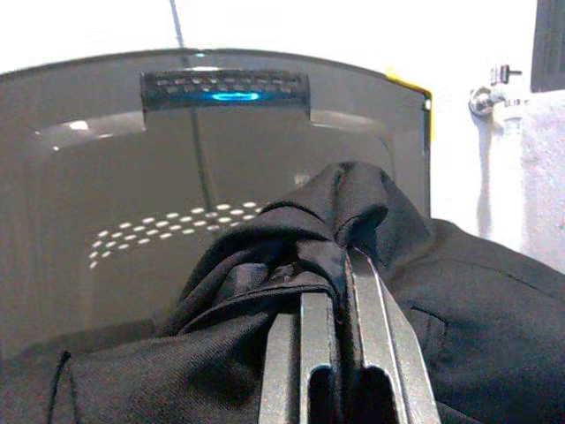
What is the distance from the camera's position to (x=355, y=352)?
0.223 feet

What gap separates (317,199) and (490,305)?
0.059m

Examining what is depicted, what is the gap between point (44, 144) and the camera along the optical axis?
0.302 m

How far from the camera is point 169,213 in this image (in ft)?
1.108

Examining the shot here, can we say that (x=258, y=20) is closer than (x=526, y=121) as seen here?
Yes

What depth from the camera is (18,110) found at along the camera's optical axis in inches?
11.67

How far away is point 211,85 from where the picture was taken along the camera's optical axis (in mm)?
328

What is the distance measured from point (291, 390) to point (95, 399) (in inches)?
1.99

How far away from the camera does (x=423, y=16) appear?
56.0 cm

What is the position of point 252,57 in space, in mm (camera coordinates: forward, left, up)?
(335, 30, 143)

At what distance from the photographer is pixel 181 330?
9.7cm

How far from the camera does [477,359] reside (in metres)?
0.096

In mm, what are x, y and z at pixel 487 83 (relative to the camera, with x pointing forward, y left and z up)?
(599, -342, 214)

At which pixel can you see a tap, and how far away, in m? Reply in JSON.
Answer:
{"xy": [483, 97], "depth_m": 0.590}

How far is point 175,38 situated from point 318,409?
1.569 ft

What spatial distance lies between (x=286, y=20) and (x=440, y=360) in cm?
49.6

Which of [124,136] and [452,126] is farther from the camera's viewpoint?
[452,126]
